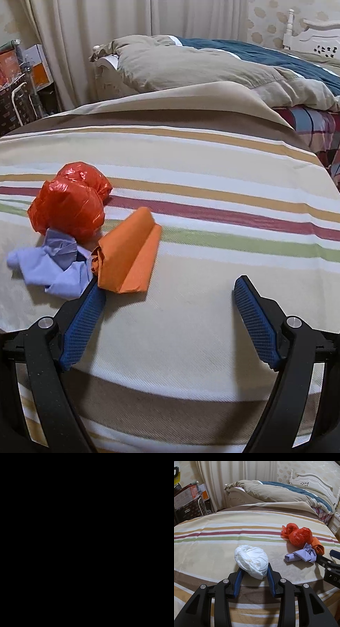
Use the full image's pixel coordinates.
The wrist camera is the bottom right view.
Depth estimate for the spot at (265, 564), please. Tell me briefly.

10.0 centimeters.

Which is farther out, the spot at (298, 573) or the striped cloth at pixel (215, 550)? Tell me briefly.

The striped cloth at pixel (215, 550) is the more distant one.

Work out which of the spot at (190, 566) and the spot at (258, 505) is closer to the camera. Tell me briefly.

It's the spot at (190, 566).

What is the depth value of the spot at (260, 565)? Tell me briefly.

The camera is 9.8 centimeters from the spot at (260, 565).

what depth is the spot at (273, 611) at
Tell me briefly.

I'd say 7.8 centimeters.

